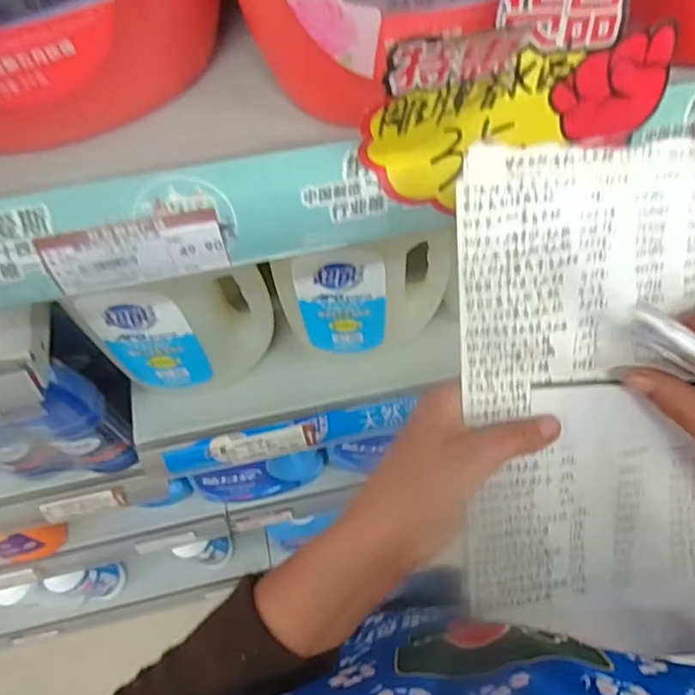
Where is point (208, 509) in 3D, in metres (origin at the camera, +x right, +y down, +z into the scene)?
(-0.219, 0.260, 0.984)

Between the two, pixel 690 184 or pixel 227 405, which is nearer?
pixel 690 184

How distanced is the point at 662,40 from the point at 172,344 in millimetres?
427

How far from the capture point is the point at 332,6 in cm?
28.2

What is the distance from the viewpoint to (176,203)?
13.08 inches

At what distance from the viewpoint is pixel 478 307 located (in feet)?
0.997

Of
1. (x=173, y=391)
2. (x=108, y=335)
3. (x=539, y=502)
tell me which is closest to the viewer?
(x=539, y=502)

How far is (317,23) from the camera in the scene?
0.948 ft

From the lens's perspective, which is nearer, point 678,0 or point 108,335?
point 678,0

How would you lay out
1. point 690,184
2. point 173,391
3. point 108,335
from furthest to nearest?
1. point 173,391
2. point 108,335
3. point 690,184

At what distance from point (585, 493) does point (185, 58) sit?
0.330 metres

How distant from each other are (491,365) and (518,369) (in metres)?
0.014

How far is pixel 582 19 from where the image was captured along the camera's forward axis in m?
0.289

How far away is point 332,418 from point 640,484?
364mm

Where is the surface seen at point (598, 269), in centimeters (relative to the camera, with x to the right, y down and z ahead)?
(12.7, -3.9, 29.9)

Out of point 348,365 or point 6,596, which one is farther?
point 6,596

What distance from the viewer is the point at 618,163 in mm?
290

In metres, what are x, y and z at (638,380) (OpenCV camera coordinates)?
(0.142, 0.016, 0.286)

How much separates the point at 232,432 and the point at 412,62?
17.75 inches

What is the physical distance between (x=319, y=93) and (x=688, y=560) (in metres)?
0.333

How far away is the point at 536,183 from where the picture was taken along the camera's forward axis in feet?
0.949

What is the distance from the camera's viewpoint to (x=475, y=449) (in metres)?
0.292

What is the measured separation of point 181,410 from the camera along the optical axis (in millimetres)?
628
